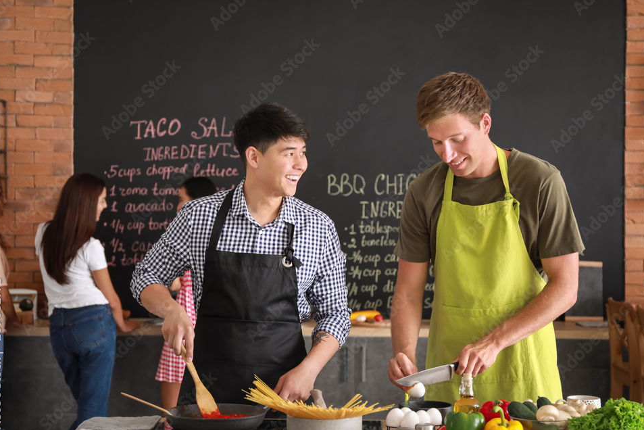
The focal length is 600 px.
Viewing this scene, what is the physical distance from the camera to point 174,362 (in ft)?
10.6

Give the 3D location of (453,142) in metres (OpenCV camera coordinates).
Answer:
(0.38, -0.21, 1.76)

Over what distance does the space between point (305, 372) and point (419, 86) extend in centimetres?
276

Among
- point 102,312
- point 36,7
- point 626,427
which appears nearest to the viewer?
point 626,427

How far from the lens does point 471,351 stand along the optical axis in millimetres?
1623

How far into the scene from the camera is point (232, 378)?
1.80 metres

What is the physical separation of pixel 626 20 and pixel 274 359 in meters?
3.59

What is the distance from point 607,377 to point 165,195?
116 inches

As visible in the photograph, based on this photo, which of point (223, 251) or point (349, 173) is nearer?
point (223, 251)

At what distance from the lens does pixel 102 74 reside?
400 centimetres

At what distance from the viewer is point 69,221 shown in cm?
316

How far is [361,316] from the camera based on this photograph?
3.71 metres

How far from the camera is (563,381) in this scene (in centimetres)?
350

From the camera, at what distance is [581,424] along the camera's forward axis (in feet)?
3.96

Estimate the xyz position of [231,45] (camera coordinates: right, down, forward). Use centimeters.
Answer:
(-61, -114, 405)

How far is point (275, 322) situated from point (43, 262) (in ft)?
6.25

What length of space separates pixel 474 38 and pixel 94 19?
2548 millimetres

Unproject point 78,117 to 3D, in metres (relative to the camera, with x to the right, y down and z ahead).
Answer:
(-1.61, -0.64, 3.99)

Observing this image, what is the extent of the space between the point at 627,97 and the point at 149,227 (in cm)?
332

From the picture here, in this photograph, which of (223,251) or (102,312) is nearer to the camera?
(223,251)

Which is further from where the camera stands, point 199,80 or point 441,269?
point 199,80

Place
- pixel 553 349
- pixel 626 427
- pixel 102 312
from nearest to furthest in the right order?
pixel 626 427 < pixel 553 349 < pixel 102 312

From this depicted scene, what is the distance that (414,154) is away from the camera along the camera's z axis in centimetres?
406
